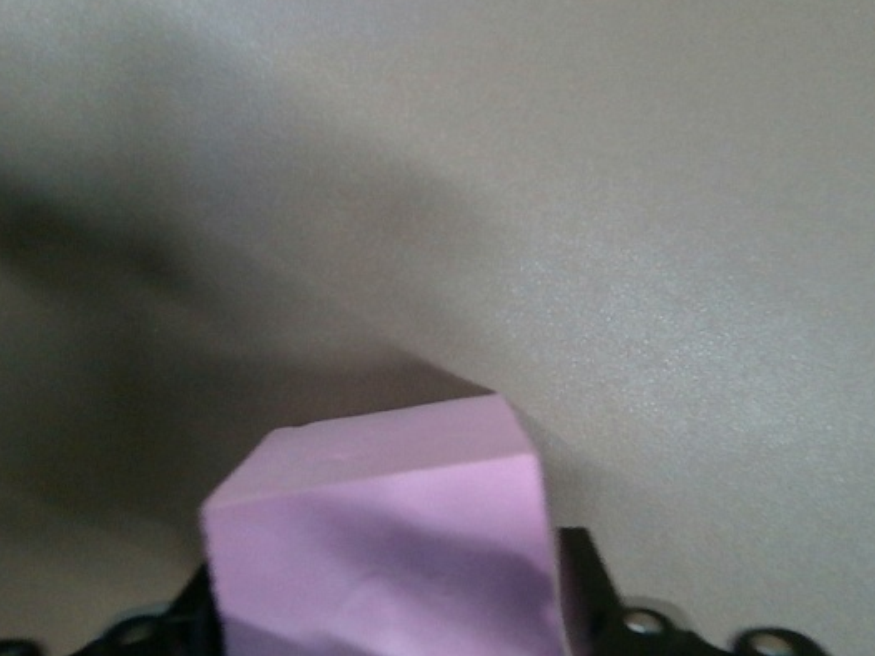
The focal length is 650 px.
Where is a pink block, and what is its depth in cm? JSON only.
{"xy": [383, 551], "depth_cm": 11.9}
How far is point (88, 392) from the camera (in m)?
0.172
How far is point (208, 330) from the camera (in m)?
0.172
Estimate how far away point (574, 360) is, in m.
0.175
